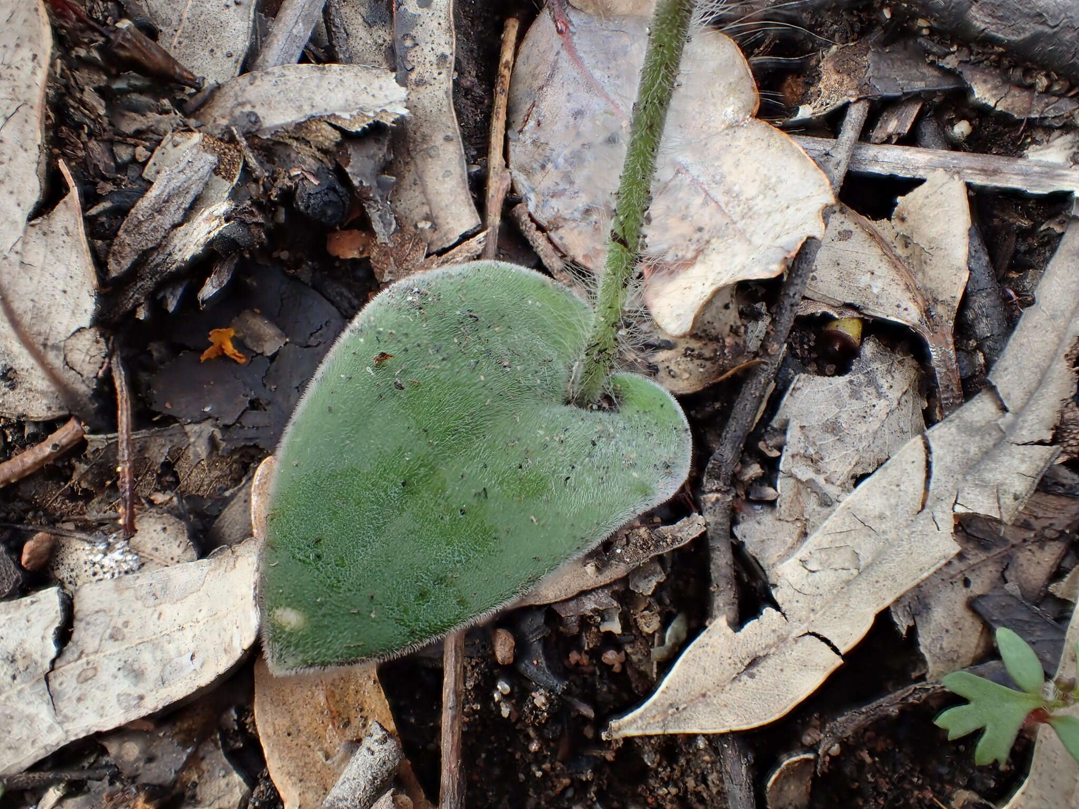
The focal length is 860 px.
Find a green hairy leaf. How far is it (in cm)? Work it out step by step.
Position in the image: (450, 465)
Edges: (265, 623), (589, 326)
Apparent span = √((589 − 265)² + (623 − 326)²) = 440 px
Real span ≈ 2.9 cm
Depth = focal length × real span / apparent span = 860 × 2.9 / 440 = 5.7 cm
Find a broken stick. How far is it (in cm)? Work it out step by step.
Position in the image: (124, 447)
Edges: (114, 348), (128, 538)
Apparent span = √((128 − 114)² + (538 − 348)²) = 191 px
Real span ≈ 1.4 cm
Depth = focal length × real span / apparent span = 860 × 1.4 / 191 = 6.3 cm
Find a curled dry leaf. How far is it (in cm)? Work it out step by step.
Position in the image: (905, 267)
Edges: (899, 200), (947, 412)
Apparent span = √((947 − 899)² + (412 − 200)²) = 217 px
Real span ≈ 1.7 cm
Depth = focal length × real span / apparent span = 860 × 1.7 / 217 = 6.7 cm
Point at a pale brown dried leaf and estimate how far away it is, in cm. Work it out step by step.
Position in the image: (697, 170)
Edges: (519, 60), (791, 255)
Apparent span = √((791 − 519)² + (255 − 60)²) = 335 px
Real span ≈ 2.7 cm
Depth = focal length × real span / apparent span = 860 × 2.7 / 335 = 6.9 cm
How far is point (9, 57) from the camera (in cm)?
6.3
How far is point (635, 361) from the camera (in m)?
0.069
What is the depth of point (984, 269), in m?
0.067
